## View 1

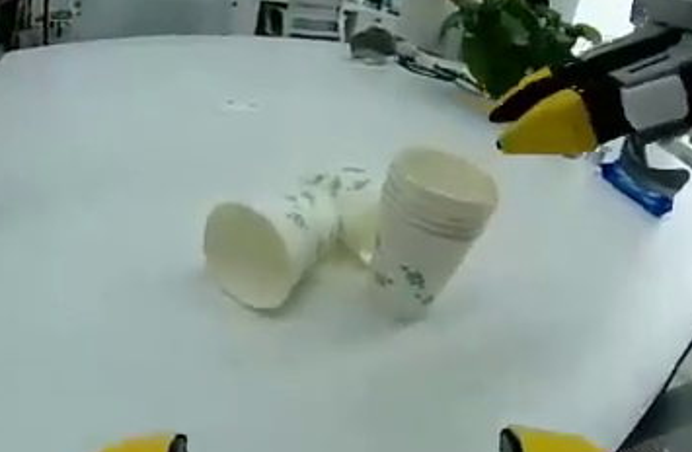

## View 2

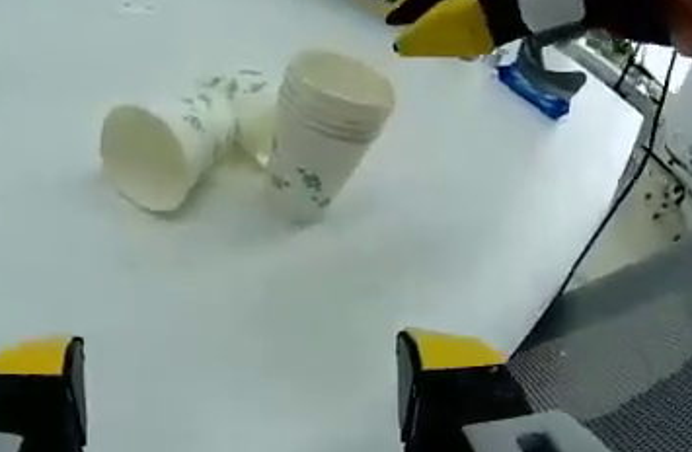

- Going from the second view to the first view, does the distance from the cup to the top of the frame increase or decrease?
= increase
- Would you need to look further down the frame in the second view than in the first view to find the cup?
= no
